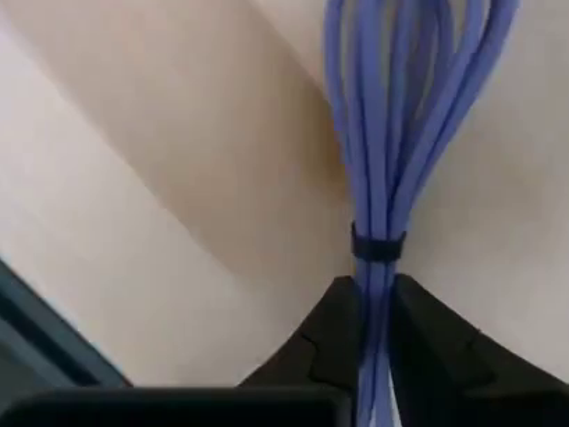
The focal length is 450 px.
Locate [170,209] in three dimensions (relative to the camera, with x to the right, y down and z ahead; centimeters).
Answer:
(-2.8, -0.1, 11.6)

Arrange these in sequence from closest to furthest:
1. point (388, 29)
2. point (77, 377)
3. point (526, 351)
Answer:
1. point (388, 29)
2. point (526, 351)
3. point (77, 377)

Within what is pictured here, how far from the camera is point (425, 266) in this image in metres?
0.109

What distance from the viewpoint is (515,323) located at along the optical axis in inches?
4.34

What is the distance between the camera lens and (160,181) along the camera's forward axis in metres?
0.114

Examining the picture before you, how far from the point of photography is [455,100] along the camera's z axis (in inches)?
3.47

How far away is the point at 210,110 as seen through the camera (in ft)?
0.346

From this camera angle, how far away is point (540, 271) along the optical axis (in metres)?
0.105

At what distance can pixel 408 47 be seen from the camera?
0.090 m

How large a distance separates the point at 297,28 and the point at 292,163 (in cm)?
3.0

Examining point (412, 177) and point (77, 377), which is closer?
point (412, 177)

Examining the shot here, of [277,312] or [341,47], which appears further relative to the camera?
[277,312]

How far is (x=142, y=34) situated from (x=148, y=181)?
34 mm

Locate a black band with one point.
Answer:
(374, 248)

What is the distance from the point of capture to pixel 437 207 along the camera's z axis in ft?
0.340

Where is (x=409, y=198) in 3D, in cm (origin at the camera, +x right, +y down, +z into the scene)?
(2.7, -0.3, 9.4)

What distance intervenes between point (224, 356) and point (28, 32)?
9.4cm

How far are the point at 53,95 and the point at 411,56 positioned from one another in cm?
8.3
